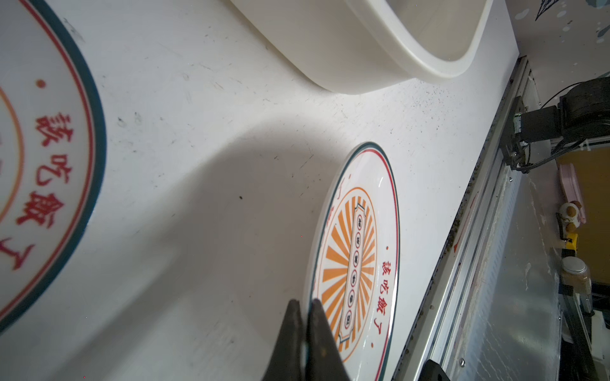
Question: Distance of the spot at (410, 44) relative to the spot at (196, 171)? Answer in cm.
Answer: roughly 13.0 cm

Question: Does the spot at (321, 49) or the plate near (356, 264) sit farther from the camera?
Answer: My answer is the plate near (356, 264).

Question: Which is nearer in depth, the spot at (410, 44) or the spot at (237, 156)?
Answer: The closer one is the spot at (410, 44).

Question: depth of the spot at (290, 128)
Answer in cm.
Answer: 16.4 cm, roughly.

Question: Please compute the straight-line distance between the spot at (290, 128) and the plate near (356, 264). Answer in cm.
Answer: Close to 11.2 cm.

Question: Using depth, how far is the spot at (151, 321) from the spot at (321, 49)? Answer in cm.
Answer: About 16.8 cm, straight-line.

Question: Please tell me the depth of the spot at (79, 340) as seen from the camera. Answer in cm.
Answer: 9.7 cm.

Question: Where along the depth axis is the spot at (196, 171), counting from the camera? Answer in cm.
Answer: The camera is 12.7 cm from the spot at (196, 171).

